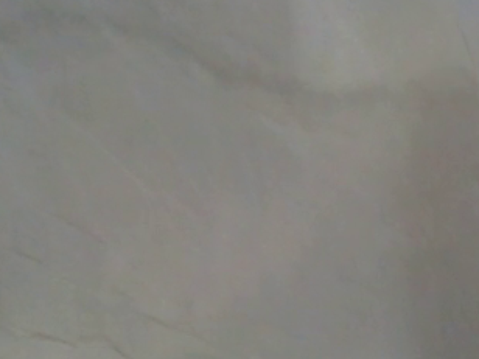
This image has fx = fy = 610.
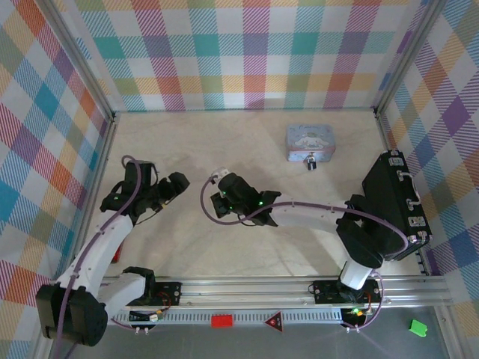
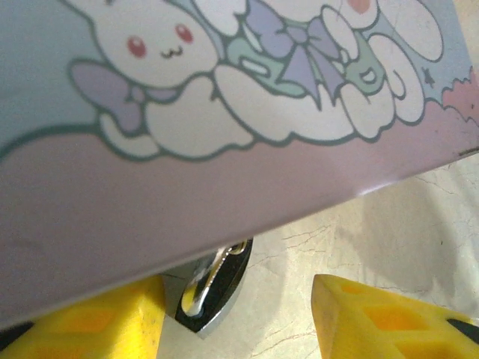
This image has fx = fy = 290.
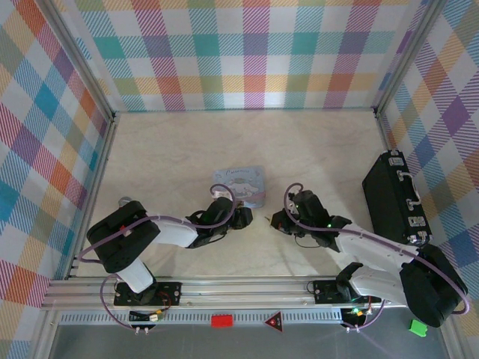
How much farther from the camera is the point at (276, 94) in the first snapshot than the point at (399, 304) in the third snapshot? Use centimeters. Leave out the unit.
20.5

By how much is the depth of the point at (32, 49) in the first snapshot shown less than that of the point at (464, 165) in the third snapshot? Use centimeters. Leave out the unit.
6.0

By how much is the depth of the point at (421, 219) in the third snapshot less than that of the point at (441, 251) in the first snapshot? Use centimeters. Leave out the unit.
12.2

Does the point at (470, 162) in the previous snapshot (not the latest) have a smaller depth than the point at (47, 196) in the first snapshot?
No.

